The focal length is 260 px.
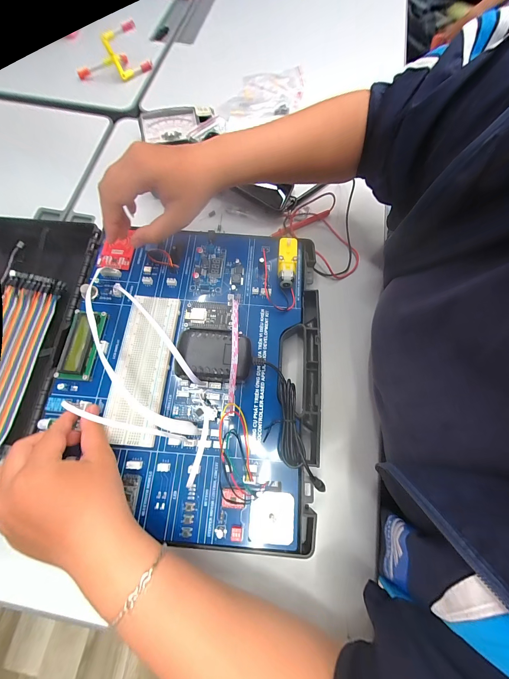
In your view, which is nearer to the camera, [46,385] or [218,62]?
[46,385]

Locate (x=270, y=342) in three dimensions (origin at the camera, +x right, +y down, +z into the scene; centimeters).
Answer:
(1.9, 0.4, 30.7)

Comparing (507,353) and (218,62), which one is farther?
(218,62)

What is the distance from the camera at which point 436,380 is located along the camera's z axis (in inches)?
8.04

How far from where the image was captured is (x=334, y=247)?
390mm

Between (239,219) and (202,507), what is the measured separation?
0.386 metres

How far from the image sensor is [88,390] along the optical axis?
11.04 inches

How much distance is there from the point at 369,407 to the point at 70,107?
70.4 cm

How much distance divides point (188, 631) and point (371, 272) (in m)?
0.420

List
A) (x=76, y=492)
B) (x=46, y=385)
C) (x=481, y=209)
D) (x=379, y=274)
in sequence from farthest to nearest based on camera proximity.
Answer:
(x=379, y=274) > (x=46, y=385) > (x=76, y=492) > (x=481, y=209)

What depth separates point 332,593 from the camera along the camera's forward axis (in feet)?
0.850

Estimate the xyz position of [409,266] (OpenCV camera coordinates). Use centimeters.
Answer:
(14.6, -6.9, 24.2)

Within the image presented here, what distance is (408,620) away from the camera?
0.556ft

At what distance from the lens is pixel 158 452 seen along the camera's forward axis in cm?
26.4

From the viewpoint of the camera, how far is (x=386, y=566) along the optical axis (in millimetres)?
222

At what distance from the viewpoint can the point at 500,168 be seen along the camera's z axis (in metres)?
0.151

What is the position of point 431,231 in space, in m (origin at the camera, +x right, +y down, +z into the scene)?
(0.141, -0.086, 0.205)

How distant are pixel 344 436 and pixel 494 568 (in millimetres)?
182

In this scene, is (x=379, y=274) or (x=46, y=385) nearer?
(x=46, y=385)

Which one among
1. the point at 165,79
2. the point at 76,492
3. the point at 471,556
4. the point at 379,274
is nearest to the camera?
the point at 471,556

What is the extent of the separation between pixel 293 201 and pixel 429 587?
1.459 feet

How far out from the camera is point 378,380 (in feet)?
0.875

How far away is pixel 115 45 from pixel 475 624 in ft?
2.800
